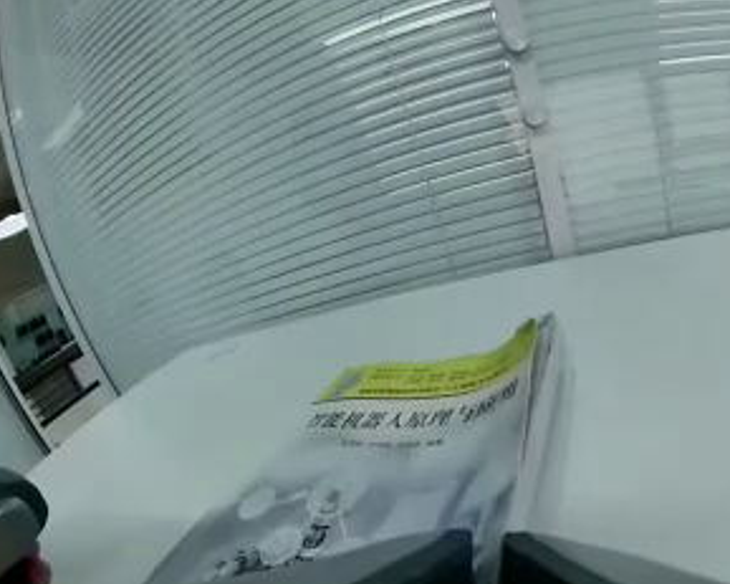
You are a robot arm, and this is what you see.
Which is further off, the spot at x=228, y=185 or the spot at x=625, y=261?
spot at x=228, y=185
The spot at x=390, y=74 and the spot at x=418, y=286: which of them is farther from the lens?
spot at x=418, y=286
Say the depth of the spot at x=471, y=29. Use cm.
45.7
